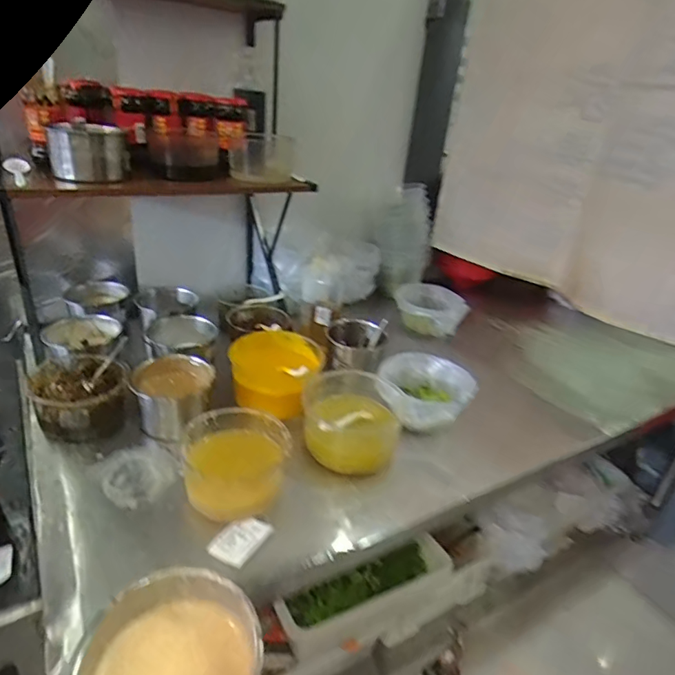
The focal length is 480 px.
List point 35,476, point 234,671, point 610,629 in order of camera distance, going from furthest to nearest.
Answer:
point 610,629 > point 35,476 > point 234,671

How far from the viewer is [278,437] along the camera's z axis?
29.99 inches

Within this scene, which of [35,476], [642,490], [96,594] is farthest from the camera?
[642,490]

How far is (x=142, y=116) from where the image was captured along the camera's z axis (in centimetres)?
94.8

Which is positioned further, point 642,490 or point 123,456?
point 642,490

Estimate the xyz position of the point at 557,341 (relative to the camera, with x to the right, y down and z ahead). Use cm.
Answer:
(59.5, 1.2, 131.0)

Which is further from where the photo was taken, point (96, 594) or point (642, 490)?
point (642, 490)

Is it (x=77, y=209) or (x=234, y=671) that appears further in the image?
(x=77, y=209)

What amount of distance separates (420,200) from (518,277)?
36.1 cm

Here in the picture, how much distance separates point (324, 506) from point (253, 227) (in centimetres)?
76.3

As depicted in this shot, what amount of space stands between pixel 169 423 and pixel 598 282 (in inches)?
36.16

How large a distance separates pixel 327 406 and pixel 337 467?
133mm

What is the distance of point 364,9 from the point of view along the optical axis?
3.607 ft

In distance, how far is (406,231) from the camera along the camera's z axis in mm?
1430

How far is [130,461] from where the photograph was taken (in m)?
0.757

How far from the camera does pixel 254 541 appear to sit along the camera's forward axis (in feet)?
2.136

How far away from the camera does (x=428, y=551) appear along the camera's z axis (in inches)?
42.91

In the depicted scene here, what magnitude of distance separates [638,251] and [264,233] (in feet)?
2.667

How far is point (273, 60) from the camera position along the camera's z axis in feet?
3.290

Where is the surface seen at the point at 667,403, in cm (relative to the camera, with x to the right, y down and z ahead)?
(87.3, 17.6, 128.4)

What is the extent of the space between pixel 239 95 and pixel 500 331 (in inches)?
34.59

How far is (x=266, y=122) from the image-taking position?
1.064 metres

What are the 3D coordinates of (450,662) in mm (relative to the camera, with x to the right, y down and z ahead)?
(289, 830, 1235)
